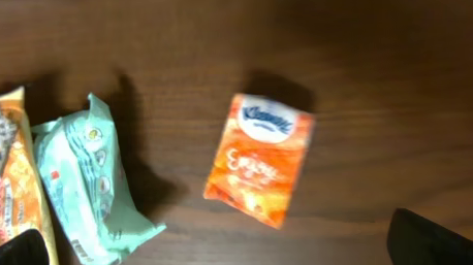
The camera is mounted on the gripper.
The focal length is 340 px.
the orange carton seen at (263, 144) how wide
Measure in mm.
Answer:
It measures about 52 millimetres.
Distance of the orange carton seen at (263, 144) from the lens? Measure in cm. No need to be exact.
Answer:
The depth is 21 centimetres.
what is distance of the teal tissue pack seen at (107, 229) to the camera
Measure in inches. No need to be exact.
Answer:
8 inches, roughly.
